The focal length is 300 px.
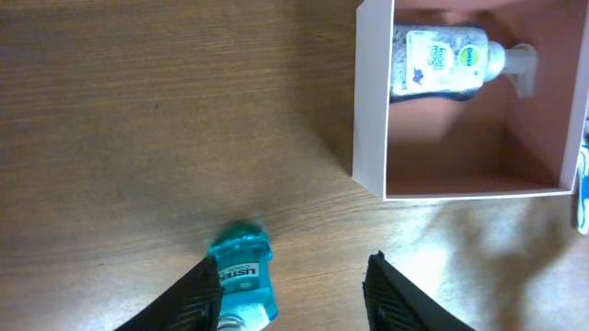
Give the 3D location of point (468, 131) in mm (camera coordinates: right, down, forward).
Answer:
(209, -43, 358)

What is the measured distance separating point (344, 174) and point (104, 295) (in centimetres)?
31.6

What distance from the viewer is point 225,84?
32.1 centimetres

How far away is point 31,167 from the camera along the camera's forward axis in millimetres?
315

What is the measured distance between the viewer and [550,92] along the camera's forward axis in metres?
0.301

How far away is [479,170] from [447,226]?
8.0 centimetres

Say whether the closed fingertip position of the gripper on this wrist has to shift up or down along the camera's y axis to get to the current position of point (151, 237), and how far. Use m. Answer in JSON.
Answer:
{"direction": "down", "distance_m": 0.048}

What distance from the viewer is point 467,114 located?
355 mm

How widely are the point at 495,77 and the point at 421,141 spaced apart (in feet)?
0.326

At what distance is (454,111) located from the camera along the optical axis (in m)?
0.353

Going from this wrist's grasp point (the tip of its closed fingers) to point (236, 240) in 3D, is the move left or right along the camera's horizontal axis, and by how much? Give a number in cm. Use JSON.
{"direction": "left", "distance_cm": 6.4}

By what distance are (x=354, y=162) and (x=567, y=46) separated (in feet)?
0.751

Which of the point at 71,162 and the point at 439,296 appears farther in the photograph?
the point at 439,296

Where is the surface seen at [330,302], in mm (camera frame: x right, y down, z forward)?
(45, 173, 380)

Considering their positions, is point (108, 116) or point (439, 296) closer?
point (108, 116)

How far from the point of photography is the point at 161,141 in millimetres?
324

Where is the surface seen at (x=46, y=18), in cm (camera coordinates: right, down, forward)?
(-24.7, -14.6, 29.3)

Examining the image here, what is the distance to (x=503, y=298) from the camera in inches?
16.03

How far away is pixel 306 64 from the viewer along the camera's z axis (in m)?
0.327

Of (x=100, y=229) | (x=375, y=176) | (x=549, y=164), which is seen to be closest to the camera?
(x=375, y=176)

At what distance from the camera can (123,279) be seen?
346 mm

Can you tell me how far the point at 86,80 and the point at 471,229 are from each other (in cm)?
48.2

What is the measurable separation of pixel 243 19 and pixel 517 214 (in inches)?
16.34

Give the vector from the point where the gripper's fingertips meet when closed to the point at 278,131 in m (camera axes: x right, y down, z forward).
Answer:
(-0.018, -0.072, 0.240)

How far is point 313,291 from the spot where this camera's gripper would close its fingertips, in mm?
306

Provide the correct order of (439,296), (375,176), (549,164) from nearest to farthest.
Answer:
1. (375,176)
2. (549,164)
3. (439,296)

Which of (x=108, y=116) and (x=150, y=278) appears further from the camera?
(x=150, y=278)
